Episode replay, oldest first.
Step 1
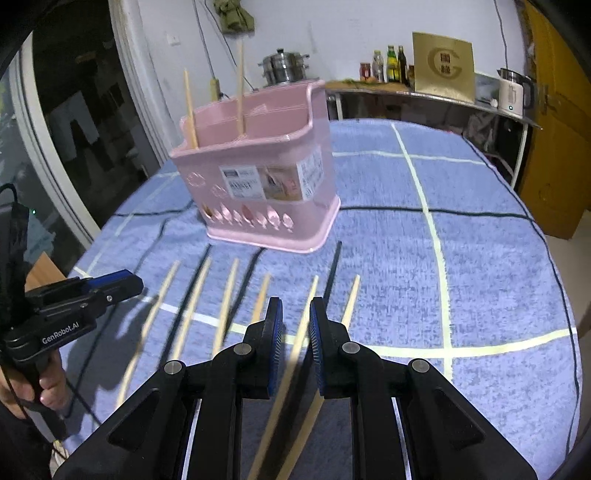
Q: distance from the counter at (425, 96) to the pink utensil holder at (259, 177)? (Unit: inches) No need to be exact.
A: 40 inches.
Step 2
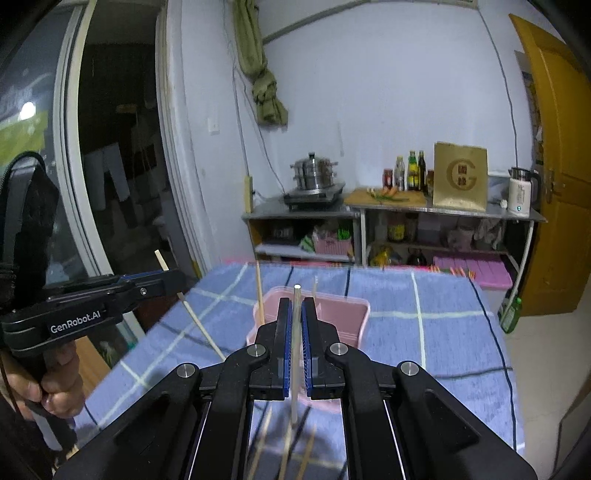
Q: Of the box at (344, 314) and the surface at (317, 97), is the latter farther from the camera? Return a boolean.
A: True
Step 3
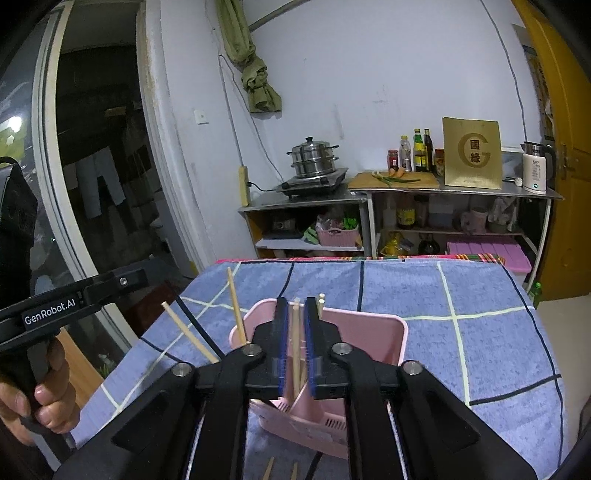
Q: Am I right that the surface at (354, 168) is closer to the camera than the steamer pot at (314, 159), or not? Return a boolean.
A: False
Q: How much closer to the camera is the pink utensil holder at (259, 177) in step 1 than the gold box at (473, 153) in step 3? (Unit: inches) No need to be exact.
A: 20 inches.
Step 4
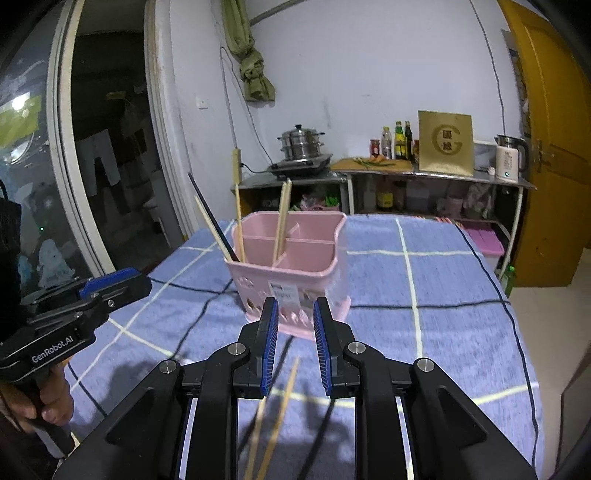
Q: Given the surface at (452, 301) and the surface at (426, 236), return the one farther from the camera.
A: The surface at (426, 236).
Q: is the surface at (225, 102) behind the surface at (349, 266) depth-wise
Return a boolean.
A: True
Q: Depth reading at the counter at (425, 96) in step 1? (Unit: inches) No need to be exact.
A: 28 inches.
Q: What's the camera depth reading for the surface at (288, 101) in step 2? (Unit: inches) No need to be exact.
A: 57 inches.
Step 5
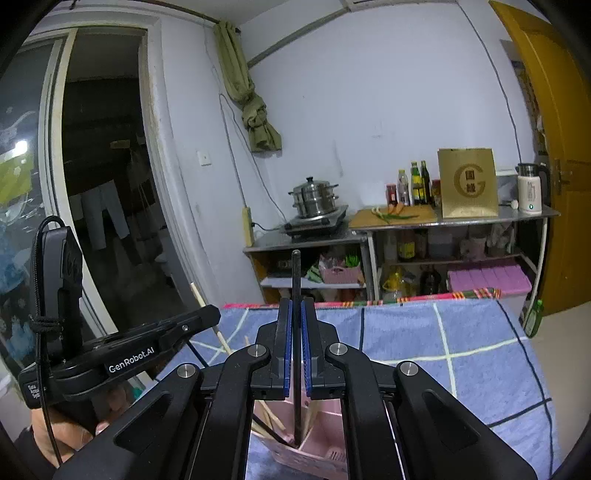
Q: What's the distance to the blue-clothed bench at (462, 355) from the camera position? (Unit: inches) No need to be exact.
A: 11 inches.
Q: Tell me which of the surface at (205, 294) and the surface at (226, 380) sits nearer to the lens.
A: The surface at (226, 380).
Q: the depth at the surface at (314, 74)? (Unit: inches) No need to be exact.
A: 48 inches.
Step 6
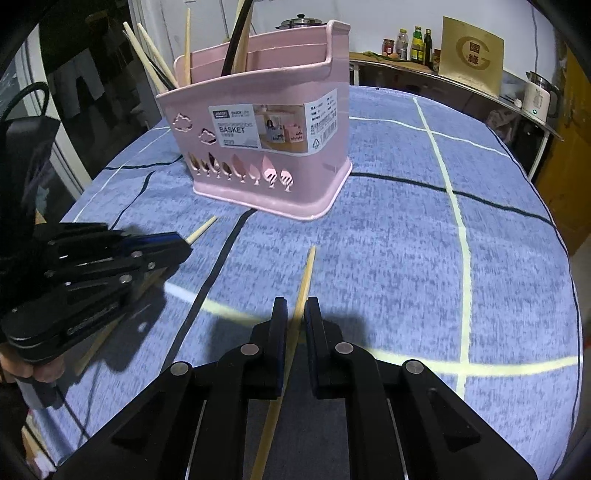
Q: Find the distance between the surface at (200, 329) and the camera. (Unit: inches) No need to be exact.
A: 5 inches.
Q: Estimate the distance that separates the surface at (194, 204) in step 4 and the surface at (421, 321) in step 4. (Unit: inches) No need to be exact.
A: 50 inches.
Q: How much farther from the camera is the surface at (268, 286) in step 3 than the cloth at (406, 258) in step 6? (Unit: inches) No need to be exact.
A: 14 inches.
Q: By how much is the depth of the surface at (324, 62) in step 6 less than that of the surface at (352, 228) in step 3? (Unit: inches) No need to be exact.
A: 41 inches.
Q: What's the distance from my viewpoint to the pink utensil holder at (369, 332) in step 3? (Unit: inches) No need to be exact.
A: 7 inches.
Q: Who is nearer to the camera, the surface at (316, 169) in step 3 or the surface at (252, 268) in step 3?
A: The surface at (252, 268) in step 3.
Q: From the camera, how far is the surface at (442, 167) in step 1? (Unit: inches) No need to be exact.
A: 11 inches.
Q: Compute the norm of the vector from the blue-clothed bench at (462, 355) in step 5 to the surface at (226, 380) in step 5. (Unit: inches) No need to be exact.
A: 16 inches.
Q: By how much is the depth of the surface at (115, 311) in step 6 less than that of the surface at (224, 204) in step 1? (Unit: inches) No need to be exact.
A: 5 inches.
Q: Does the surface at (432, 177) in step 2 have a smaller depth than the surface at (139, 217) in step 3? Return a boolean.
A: True
